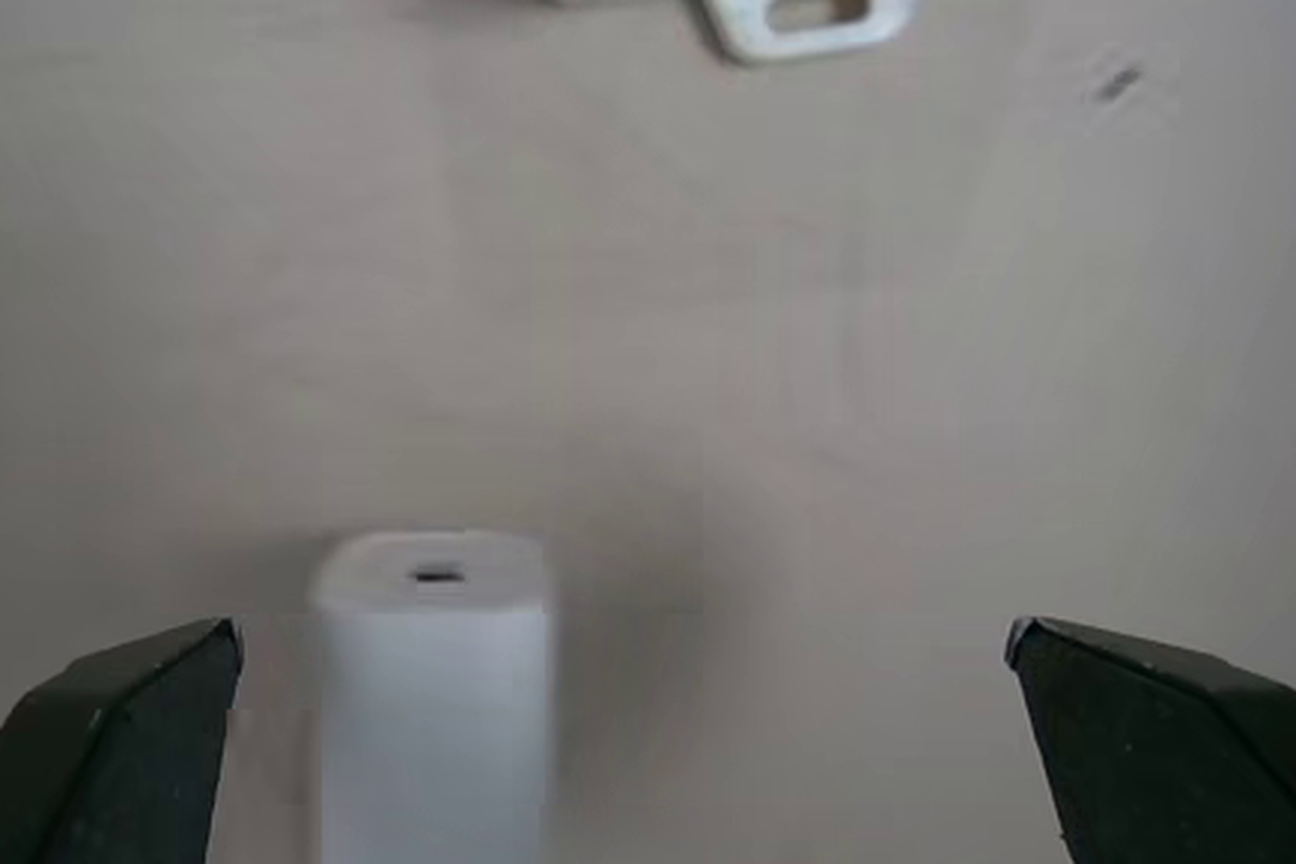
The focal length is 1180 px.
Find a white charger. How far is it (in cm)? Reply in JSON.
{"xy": [427, 793], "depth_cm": 10.9}
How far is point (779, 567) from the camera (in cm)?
13.8
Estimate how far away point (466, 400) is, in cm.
13.3
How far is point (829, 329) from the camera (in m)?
0.133
